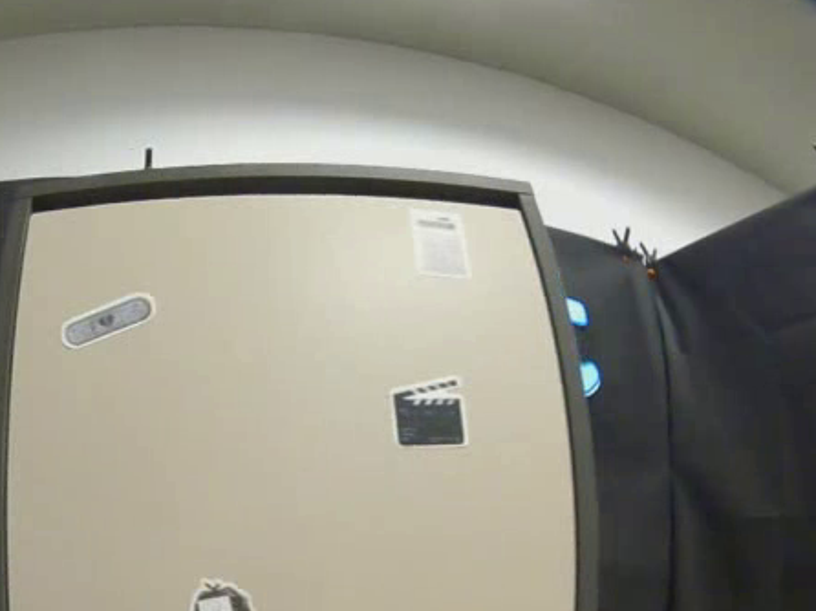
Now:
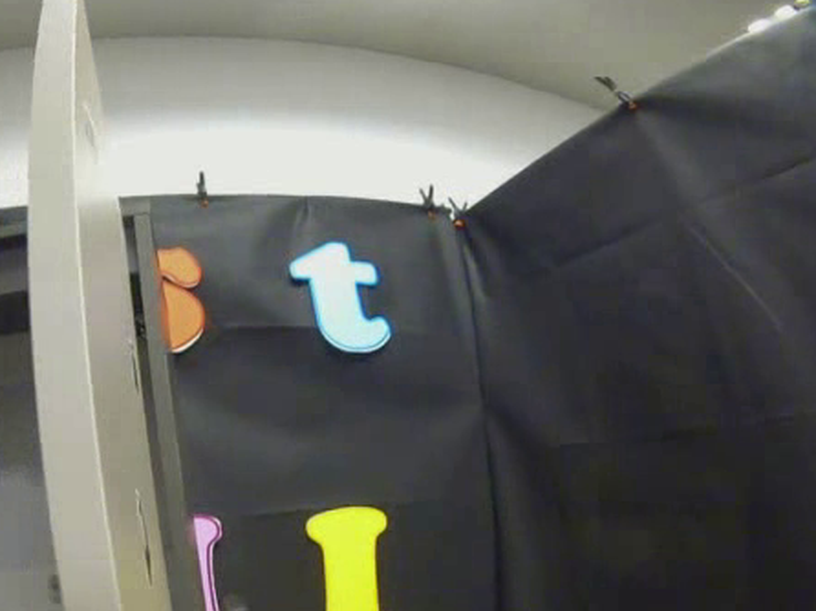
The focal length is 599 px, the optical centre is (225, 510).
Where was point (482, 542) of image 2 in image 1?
[655, 609]
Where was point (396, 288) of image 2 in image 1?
[598, 332]
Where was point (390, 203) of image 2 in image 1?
[588, 241]
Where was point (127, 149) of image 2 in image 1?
[323, 141]
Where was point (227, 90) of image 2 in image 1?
[421, 98]
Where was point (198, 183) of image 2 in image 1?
hidden
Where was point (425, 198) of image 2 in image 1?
[619, 240]
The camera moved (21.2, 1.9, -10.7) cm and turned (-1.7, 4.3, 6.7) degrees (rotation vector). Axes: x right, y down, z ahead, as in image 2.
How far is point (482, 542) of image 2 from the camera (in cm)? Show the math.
In image 1: (655, 609)
Lens distortion: too large to triangulate
Depth by eye ≈ 90.9 cm
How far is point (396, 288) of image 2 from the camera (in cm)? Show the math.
In image 1: (598, 332)
Lens distortion: too large to triangulate
Depth by eye ≈ 92.9 cm
